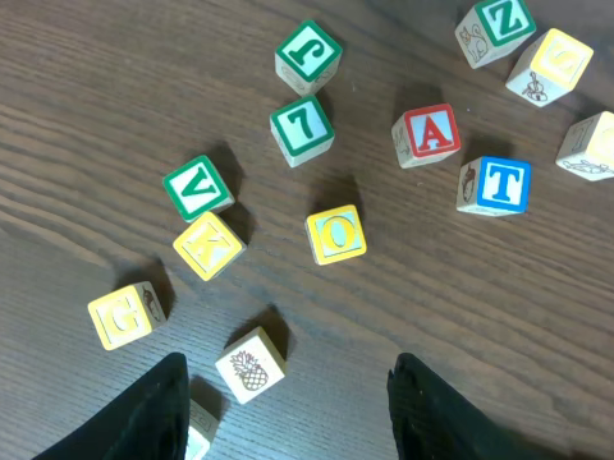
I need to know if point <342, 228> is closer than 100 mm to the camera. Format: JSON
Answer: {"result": false}
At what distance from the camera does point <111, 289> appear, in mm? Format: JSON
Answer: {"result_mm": 264}
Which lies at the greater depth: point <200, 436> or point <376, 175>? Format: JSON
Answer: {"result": "point <376, 175>"}
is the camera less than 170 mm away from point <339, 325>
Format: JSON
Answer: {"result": false}
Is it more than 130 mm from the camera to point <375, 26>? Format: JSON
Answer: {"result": true}
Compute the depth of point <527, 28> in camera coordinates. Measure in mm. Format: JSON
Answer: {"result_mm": 256}
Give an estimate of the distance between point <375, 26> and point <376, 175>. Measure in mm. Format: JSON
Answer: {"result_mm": 102}
